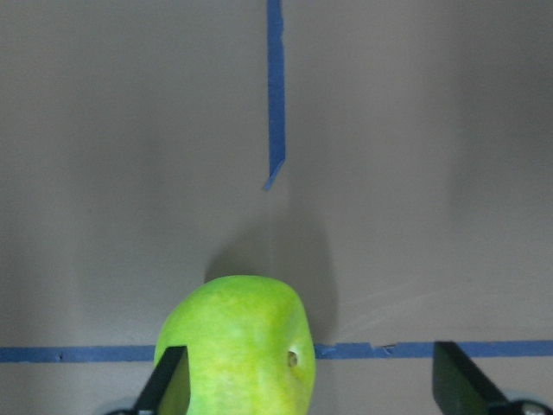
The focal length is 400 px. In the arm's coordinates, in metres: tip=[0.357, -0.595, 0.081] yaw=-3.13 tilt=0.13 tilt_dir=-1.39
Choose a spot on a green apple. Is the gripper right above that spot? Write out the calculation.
Green apple: at (243, 328)
Where the gripper would land: (303, 320)
Gap right in the image ≈ -0.028 m
Gap up in the image ≈ 0.004 m
Image right, in the arm's axes = (cos(yaw), sin(yaw)) = (cos(-3.13), sin(-3.13)) = (-1.000, -0.012)
Image up, in the arm's axes = (-sin(yaw), cos(yaw)) = (0.012, -1.000)
Move = gap right · image right + gap up · image up = -0.028 · (-1.000, -0.012) + 0.004 · (0.012, -1.000) = (0.028, -0.004) m
Target = tip + move = (0.357, -0.595) + (0.028, -0.004) = (0.385, -0.599) m
Length of the move = √(0.028² + (-0.004)²) = 0.028 m
Lined up (within 0.02 m)? 0.028 ≥ 0.02, so no
